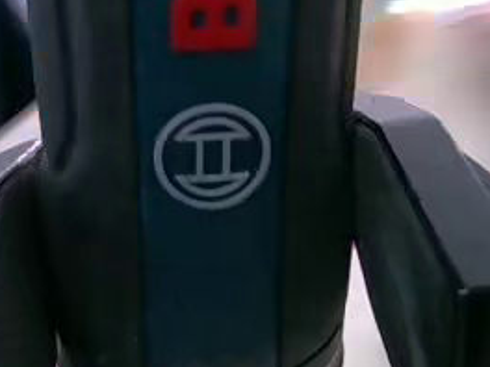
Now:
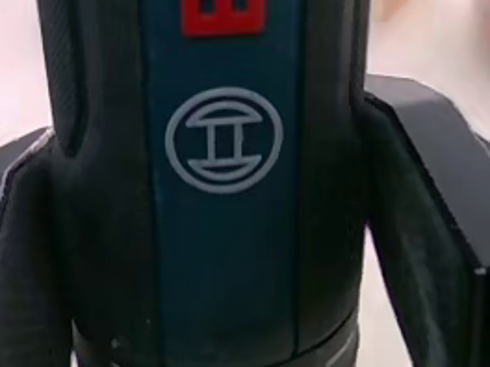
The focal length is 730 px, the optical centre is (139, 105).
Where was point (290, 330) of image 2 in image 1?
on the gripper
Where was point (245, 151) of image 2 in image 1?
moved
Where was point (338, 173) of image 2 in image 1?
on the gripper
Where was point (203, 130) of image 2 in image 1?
moved
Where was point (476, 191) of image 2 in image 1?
on the gripper
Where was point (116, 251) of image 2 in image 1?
on the gripper
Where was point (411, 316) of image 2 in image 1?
on the gripper
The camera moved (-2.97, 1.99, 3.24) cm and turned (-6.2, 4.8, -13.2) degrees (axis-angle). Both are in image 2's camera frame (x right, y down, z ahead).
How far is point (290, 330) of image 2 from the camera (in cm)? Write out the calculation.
Same point in image 1: it moves with the camera, so can't triangulate
Estimated depth ≈ 8.1 cm
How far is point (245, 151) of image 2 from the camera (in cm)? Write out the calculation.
Same point in image 1: it moved, so can't triangulate
Estimated depth ≈ 7.0 cm
